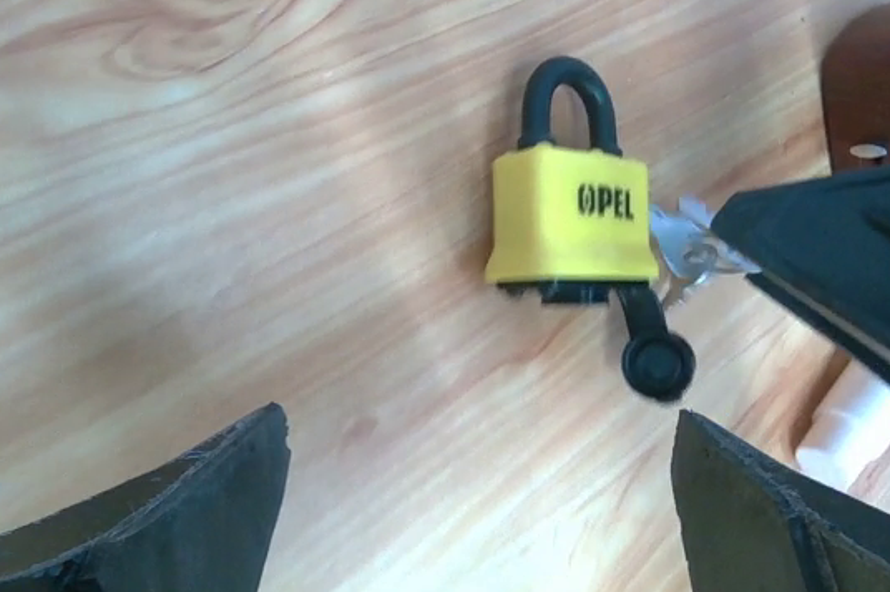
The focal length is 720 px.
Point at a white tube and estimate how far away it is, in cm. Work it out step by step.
Pixel: (862, 415)
Endpoints: (818, 408), (881, 455)
Apparent size = √((881 - 818)² + (455 - 408)²) = 79 px
Actual size ≈ 3.2 cm
Depth = focal length × actual size / apparent size = 720 × 3.2 / 79 = 29.2 cm
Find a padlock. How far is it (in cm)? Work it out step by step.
Pixel: (573, 252)
Endpoints: (488, 260), (647, 220)
Apparent size = √((647 - 488)² + (260 - 220)²) = 164 px
Actual size ≈ 4.6 cm
Depth = focal length × actual size / apparent size = 720 × 4.6 / 164 = 20.2 cm
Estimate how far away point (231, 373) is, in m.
0.164
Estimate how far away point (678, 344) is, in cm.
22.1
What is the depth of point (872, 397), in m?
0.306
